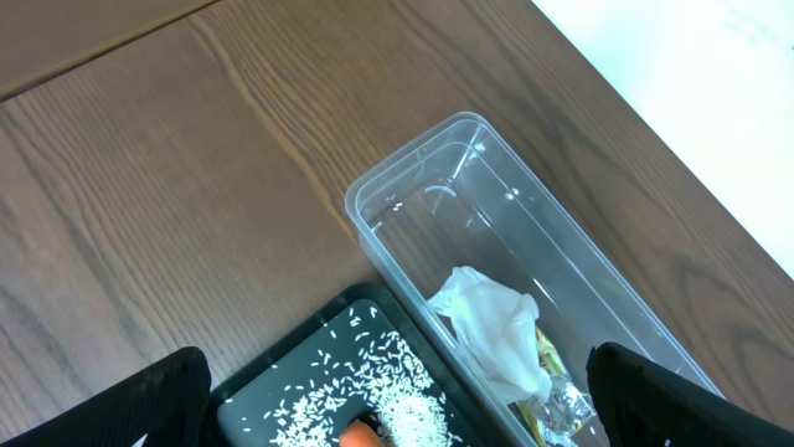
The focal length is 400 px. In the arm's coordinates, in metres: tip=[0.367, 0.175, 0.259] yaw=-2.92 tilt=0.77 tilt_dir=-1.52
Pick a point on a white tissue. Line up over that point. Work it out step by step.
White tissue: at (491, 312)
Where the gripper would land: (345, 351)
Error right in the picture ≈ 0.126 m
Error up in the picture ≈ 0.034 m
Picture right, in the arm's axes = (cos(yaw), sin(yaw)) = (cos(-2.92), sin(-2.92)) = (-0.976, -0.220)
Picture up, in the arm's axes = (-sin(yaw), cos(yaw)) = (0.220, -0.976)
Move = error right * picture right + error up * picture up = 0.126 * (-0.976, -0.220) + 0.034 * (0.220, -0.976) = (-0.115, -0.061) m
Goal = tip + move = (0.367, 0.175) + (-0.115, -0.061) = (0.252, 0.114) m
Distance to move = sqrt((-0.115)^2 + (-0.061)^2) = 0.130 m
Lined up before the move (within 0.02 m)? 0.130 >= 0.02, so no
